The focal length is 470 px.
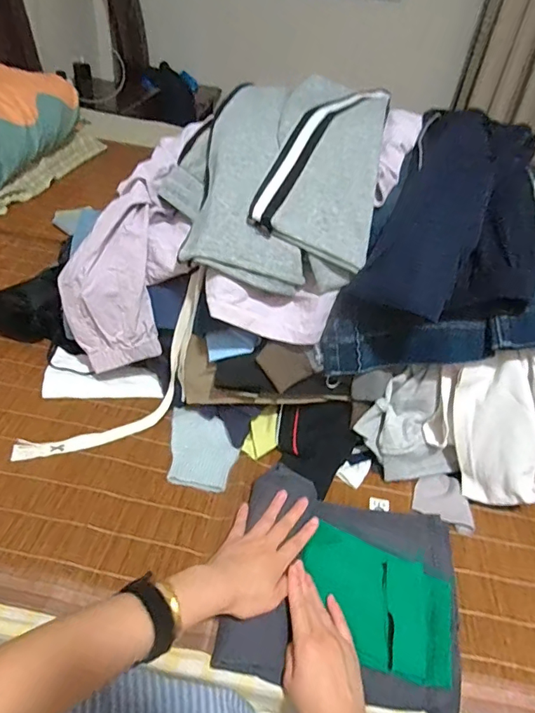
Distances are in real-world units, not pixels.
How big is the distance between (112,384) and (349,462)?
0.393 metres

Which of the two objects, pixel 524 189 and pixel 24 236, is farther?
pixel 24 236

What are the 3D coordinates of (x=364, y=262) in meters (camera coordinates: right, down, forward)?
(0.112, -0.109, 0.546)

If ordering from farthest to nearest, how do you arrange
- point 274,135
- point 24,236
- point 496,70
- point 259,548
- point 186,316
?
point 496,70
point 24,236
point 186,316
point 274,135
point 259,548

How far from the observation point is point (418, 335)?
0.608 m

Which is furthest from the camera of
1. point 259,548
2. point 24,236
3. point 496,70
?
point 496,70

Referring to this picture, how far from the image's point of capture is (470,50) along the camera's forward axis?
2.272 m

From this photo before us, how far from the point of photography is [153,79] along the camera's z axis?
8.287 feet

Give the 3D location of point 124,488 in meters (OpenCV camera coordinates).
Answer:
(-0.190, 0.176, 0.627)

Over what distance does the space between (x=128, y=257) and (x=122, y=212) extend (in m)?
0.065

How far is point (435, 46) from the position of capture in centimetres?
233.5

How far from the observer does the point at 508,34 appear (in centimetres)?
215.5

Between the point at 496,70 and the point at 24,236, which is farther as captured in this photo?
the point at 496,70

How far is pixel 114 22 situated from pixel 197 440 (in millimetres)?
2410

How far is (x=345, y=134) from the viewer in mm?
570

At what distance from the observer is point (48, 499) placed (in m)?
0.599

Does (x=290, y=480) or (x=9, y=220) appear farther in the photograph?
(x=9, y=220)

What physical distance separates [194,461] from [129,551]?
0.481ft

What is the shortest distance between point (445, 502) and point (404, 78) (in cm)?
250.9

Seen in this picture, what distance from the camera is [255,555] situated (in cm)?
51.5

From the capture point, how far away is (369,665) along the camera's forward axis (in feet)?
1.612

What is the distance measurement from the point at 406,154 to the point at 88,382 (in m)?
0.572

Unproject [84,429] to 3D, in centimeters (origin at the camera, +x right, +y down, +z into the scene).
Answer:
(-27.1, 10.7, 69.6)
